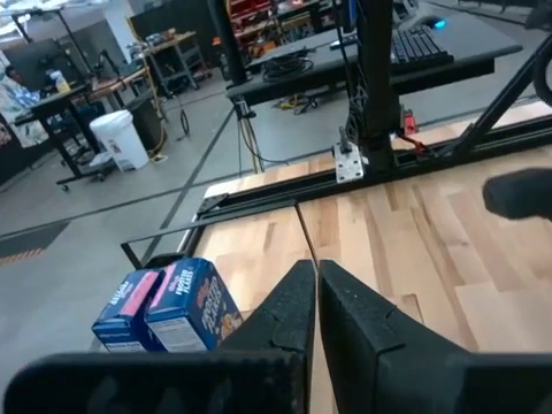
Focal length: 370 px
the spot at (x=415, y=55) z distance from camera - 97.4 centimetres.
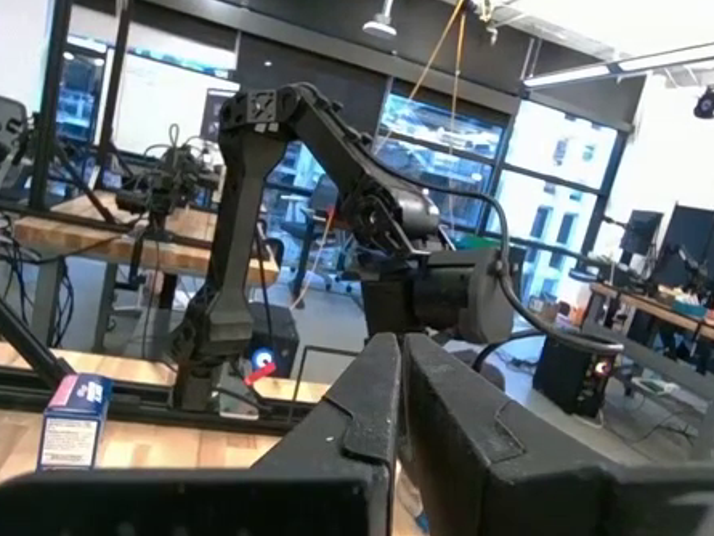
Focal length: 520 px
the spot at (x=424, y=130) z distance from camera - 441.6 centimetres.
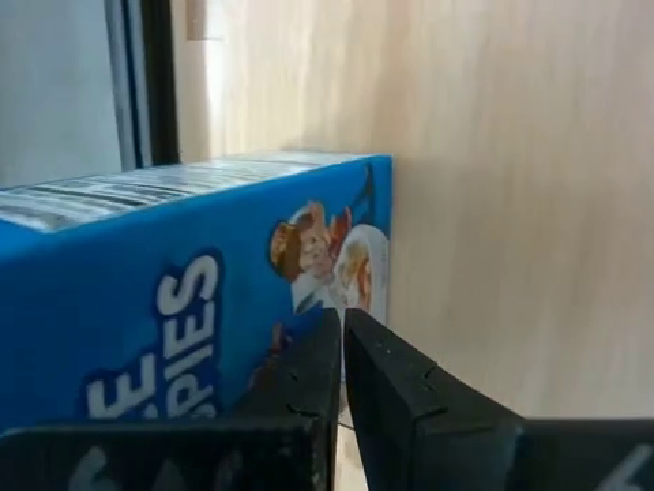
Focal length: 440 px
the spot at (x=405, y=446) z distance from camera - 6.1 centimetres.
